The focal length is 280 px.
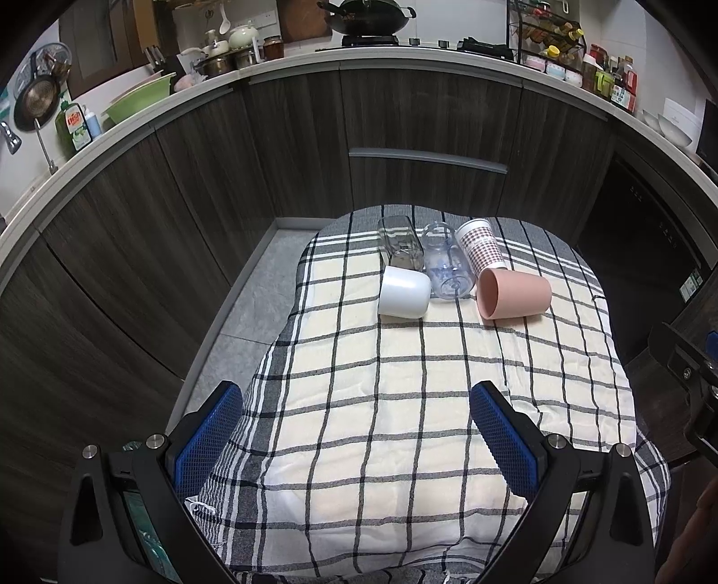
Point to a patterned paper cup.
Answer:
[480,249]

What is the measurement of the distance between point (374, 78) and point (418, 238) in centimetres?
61.9

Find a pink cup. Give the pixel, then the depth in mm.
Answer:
[513, 292], 329 mm

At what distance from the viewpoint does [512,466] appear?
6.6 cm

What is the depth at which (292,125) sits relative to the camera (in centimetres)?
84.3

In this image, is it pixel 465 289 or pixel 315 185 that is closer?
pixel 465 289

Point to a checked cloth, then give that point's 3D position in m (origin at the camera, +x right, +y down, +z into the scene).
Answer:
(404, 404), at (0.059, 0.120, 0.315)

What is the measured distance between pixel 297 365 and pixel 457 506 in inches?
10.54

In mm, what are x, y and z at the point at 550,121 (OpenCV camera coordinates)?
(648, -606, 588)

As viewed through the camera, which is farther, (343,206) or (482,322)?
(343,206)

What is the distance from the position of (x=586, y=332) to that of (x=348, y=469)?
1.393 ft

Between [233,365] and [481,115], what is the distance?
1.199 meters

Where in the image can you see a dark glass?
(401, 249)

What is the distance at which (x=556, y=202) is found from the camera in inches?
32.29

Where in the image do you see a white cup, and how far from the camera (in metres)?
[404, 292], 0.347 metres

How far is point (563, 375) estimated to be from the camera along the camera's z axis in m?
0.307

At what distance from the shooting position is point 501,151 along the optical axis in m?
0.750

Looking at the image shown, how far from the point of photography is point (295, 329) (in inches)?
15.40

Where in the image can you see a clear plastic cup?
(447, 267)

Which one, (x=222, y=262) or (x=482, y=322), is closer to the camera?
(x=482, y=322)

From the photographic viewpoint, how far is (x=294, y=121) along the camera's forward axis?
828 millimetres

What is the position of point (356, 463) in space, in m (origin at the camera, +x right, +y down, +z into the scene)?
(0.002, 0.178, 0.274)

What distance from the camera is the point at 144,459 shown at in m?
0.052
